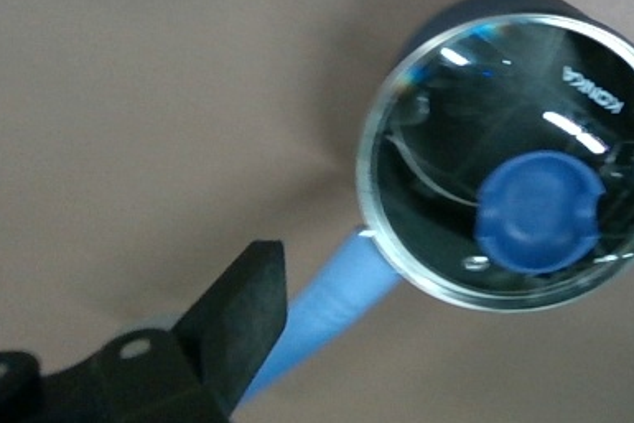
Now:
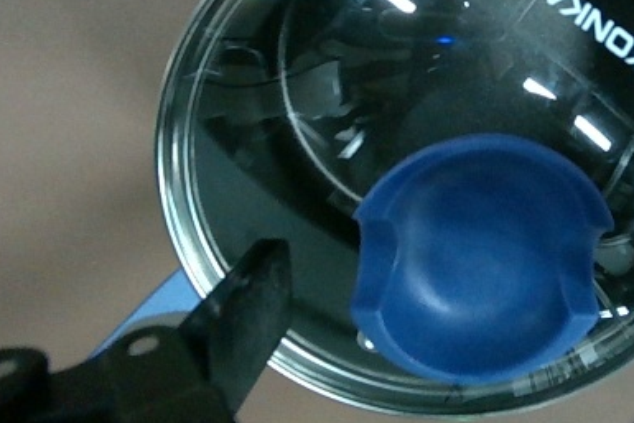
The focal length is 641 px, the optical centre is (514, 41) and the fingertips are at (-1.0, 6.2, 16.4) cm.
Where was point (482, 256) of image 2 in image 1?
[539, 209]
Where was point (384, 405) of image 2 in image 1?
[482, 304]
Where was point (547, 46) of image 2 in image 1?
[565, 102]
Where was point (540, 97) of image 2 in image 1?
[559, 126]
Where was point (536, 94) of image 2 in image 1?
[556, 125]
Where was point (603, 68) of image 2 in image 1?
[596, 111]
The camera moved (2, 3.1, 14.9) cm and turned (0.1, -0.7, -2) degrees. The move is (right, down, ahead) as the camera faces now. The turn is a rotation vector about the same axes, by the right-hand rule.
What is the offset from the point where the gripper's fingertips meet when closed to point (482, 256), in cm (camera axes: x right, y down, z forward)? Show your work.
In image 1: (539, 209)
Lens distortion: small
With the camera's turn undone = (539, 209) rotated by (-0.1, 0.7, 2) degrees = (541, 211)
Parallax in x = 541 − 482 = 59 px
Pixels from centre = 541 − 514 = 27 px
Depth = (focal length × move right − pixels from centre × move ahead) ÷ parallax = (641 × 2 − 27 × 14.9) ÷ 59 = (1282 − 402.3) ÷ 59 = 879.7 ÷ 59 = 14.9 cm
Right of the camera = (x − centre x) × depth ÷ focal length = (482 − 514) × 14.9 ÷ 641 = -0.7 cm
Down from the camera = (y − centre y) × depth ÷ focal length = (256 − 41) × 14.9 ÷ 641 = 5.0 cm
Offset = (right, down, depth) − fingertips = (-0.7, 5.0, 14.9) − (-1.0, 6.2, 16.4) = (0.3, -1.2, -1.5) cm
Between the fingers? maybe
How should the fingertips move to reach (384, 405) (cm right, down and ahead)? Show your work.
In image 1: (482, 304)
Lens distortion: small
With the camera's turn undone = (482, 304) rotated by (-0.1, 0.7, 2) degrees = (481, 304)
Parallax in y = 304 − 405 = -101 px
Pixels from centre = 304 − 41 = 263 px
Depth = (focal length × move down − pixels from centre × move ahead) ÷ parallax = (641 × 3.1 − 263 × 14.9) ÷ (-101) = (1987.1 − 3918.7) ÷ (-101) = -1931.6 ÷ (-101) = 19.1 cm
Right of the camera ≈ -3.9 cm
Down from the camera ≈ 11.0 cm
Offset = (right, down, depth) − fingertips = (-3.9, 11.0, 19.1) − (-1.0, 6.2, 16.4) = (-2.9, 4.8, 2.7) cm
Between the fingers? no
